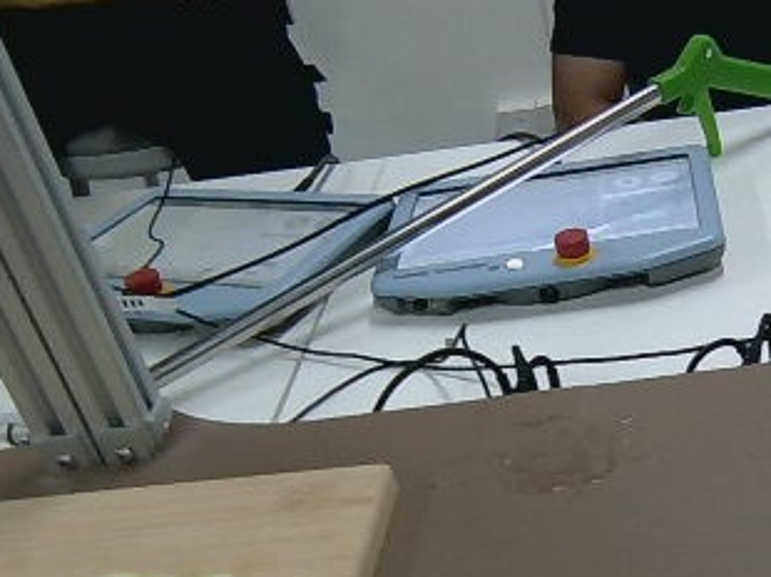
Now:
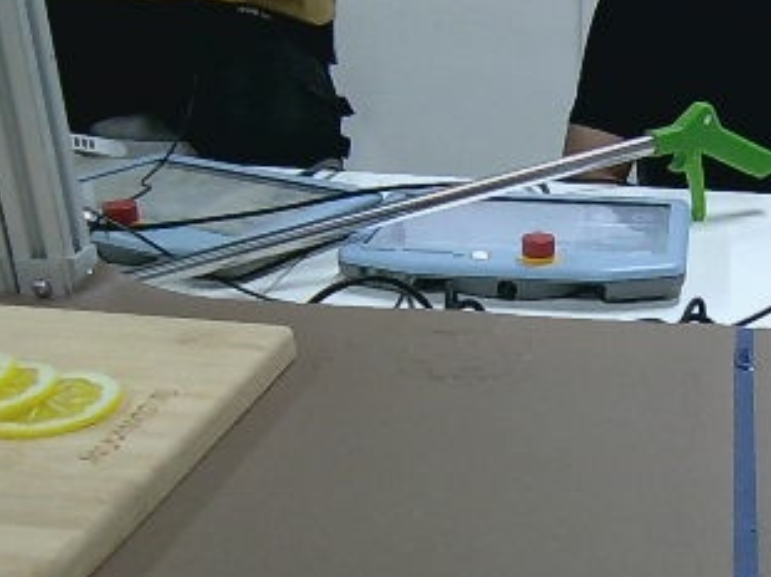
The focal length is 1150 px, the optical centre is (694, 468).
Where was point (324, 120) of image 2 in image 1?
[304, 102]
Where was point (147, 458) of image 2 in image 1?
out of view
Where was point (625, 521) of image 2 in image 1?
out of view
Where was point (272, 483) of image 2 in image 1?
out of view
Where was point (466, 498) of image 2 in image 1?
out of view
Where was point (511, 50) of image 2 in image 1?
out of view
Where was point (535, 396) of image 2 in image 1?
[646, 496]
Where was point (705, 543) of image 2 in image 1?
out of view
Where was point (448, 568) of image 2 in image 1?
out of view
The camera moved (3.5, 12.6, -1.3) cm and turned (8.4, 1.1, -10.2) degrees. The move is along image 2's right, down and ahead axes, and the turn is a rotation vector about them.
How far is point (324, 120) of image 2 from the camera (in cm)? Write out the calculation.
Same point in image 1: (304, 102)
Lens distortion: small
Without the rotation = (304, 102) rotated by (-8.4, -1.1, 10.2) degrees = (349, 216)
Parallax in y = 216 - 120 = 96 px
Pixels from centre = 216 - 468 = -252 px
Depth = (focal length * move down - pixels from centre * move ahead) / parallax = (1150 * 12.6 - (-252) * (-1.3)) / 96 = (14490 - 327.6) / 96 = 14162.4 / 96 = 147.5 cm
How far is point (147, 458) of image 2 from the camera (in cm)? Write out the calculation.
Same point in image 1: out of view, so can't triangulate
Estimated depth ~ 45.7 cm
